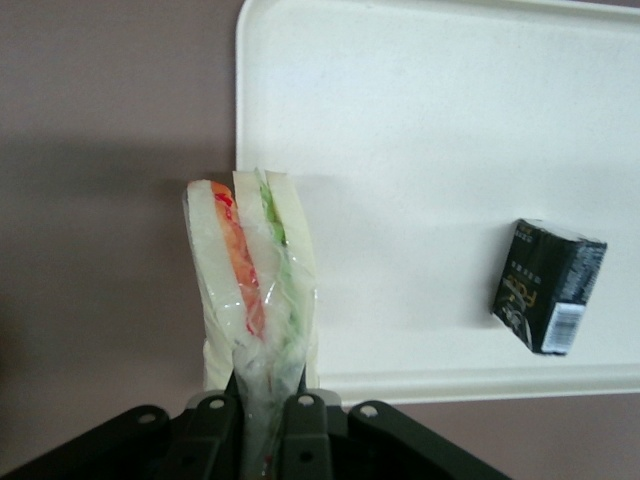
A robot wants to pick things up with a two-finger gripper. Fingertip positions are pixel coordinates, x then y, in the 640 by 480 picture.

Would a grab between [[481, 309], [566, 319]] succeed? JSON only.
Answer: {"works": true}

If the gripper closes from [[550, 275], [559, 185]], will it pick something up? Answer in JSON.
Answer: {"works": false, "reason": "finger_hits_object"}

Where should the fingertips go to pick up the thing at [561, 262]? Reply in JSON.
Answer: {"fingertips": [[513, 341], [559, 216]]}

